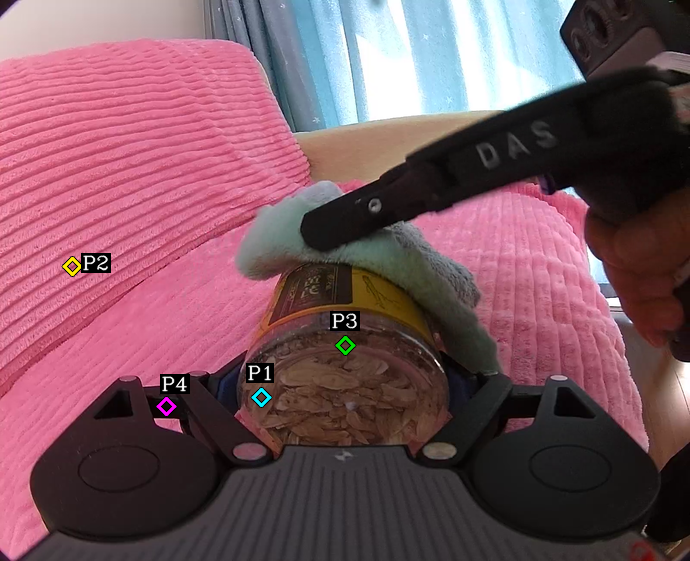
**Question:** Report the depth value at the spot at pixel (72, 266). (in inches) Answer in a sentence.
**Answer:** The camera depth at the spot at pixel (72, 266) is 13.4 inches.

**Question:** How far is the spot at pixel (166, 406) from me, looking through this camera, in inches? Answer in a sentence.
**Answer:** The distance between the lens and the spot at pixel (166, 406) is 3.4 inches.

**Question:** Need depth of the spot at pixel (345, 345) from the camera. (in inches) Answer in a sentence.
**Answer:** The estimated depth of the spot at pixel (345, 345) from the camera is 4.2 inches.

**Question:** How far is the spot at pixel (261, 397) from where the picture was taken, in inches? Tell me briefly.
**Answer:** The depth of the spot at pixel (261, 397) is 4.3 inches.

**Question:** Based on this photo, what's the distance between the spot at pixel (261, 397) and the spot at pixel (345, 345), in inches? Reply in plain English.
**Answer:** Straight-line distance, the spot at pixel (261, 397) to the spot at pixel (345, 345): 1.4 inches.

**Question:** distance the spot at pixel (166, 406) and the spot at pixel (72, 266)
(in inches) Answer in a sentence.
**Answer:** The Euclidean distance from the spot at pixel (166, 406) to the spot at pixel (72, 266) measures 17.2 inches.

